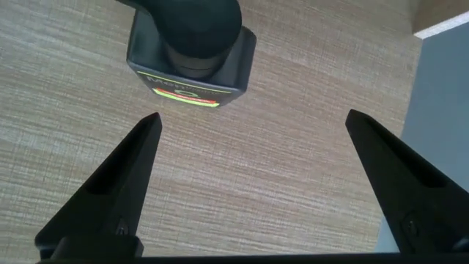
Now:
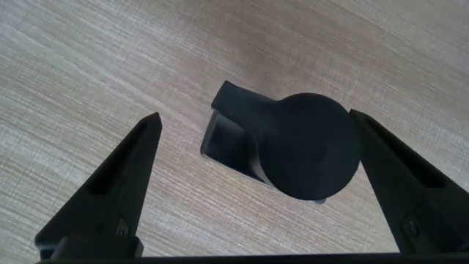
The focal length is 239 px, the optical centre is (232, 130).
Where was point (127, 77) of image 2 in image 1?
[56, 33]
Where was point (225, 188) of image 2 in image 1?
[178, 123]
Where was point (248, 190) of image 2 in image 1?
[200, 121]
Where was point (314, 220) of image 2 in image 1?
[263, 137]
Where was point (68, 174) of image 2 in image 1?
[19, 139]
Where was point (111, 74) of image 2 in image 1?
[37, 33]
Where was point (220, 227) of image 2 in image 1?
[181, 159]
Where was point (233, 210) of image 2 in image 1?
[190, 142]
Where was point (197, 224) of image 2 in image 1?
[159, 160]
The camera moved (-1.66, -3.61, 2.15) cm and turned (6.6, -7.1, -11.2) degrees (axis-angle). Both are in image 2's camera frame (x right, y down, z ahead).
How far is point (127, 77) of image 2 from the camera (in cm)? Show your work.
Match in image 1: (56, 33)
Lens distortion: small
Without the rotation = (56, 33) rotated by (-6.6, 7.1, 11.2) degrees = (121, 44)
Disparity in y = 44 - 77 = -33 px
Pixels from centre = 44 - 130 = -86 px
Depth = (focal length * move down - pixels from centre * move ahead) / disparity = (239 * (-3.61) - (-86) * 2.15) / (-33) = (-862.79 - (-184.9)) / (-33) = -677.89 / (-33) = 20.5 cm
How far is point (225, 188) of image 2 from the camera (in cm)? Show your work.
Match in image 1: (178, 123)
Lens distortion: small
Without the rotation = (178, 123) rotated by (-6.6, 7.1, 11.2) degrees = (208, 143)
Disparity in y = 143 - 188 = -45 px
Pixels from centre = 143 - 130 = 13 px
Depth = (focal length * move down - pixels from centre * move ahead) / disparity = (239 * (-3.61) - 13 * 2.15) / (-45) = (-862.79 - 27.95) / (-45) = -890.74 / (-45) = 19.8 cm
